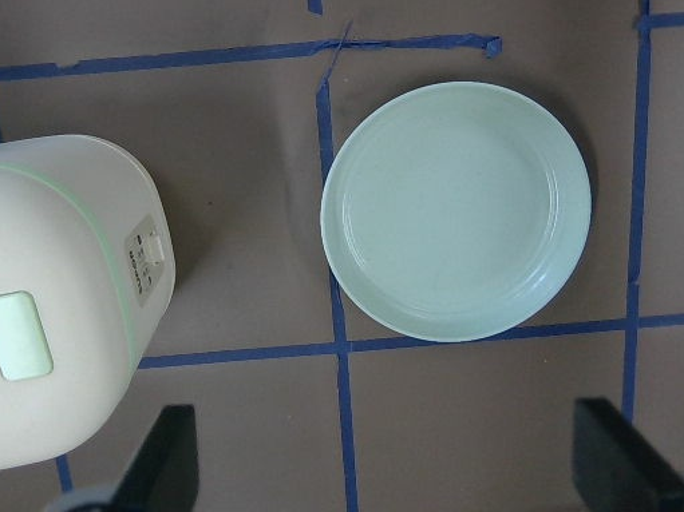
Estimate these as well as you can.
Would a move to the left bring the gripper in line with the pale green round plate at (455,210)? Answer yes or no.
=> No
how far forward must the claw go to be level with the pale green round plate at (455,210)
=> About 0.316 m
